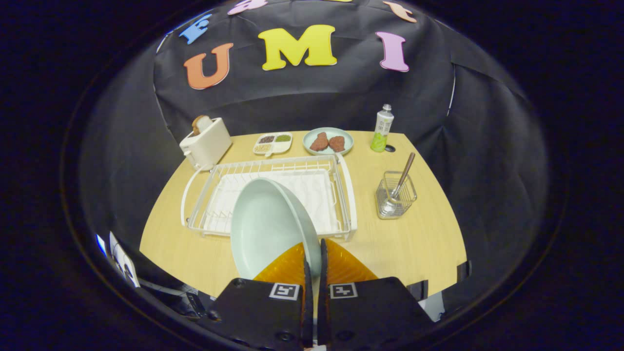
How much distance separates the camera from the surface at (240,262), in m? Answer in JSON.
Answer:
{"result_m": 0.187}
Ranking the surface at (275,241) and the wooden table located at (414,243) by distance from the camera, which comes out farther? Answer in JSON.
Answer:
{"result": "wooden table located at (414,243)"}
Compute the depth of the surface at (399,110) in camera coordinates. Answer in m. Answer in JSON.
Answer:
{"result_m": 0.685}
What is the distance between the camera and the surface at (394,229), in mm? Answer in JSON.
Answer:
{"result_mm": 350}
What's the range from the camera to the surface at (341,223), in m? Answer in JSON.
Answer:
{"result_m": 0.366}
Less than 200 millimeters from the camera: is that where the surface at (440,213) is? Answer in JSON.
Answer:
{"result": false}
